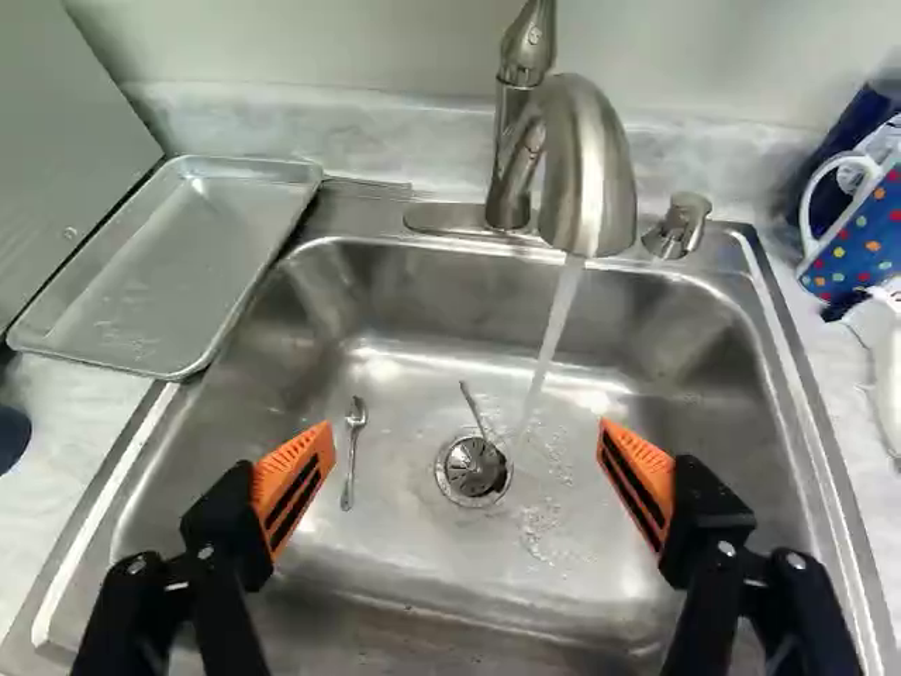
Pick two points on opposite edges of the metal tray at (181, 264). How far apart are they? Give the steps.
True span ≈ 32.5 cm
Edges: (92, 363), (277, 159)
Apparent span = √((277 - 92)² + (363 - 159)²) = 275 px
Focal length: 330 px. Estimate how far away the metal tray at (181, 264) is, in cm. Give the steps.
Distance from the camera = focal length · true span / apparent span = 330 · 32.5 / 275 = 39.0 cm
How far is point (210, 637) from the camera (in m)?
0.080
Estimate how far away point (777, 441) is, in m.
0.289
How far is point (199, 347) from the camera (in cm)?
33.2
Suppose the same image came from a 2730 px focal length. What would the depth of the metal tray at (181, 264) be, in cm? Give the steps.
Distance from the camera = focal length · true span / apparent span = 2730 · 32.5 / 275 = 322.6 cm
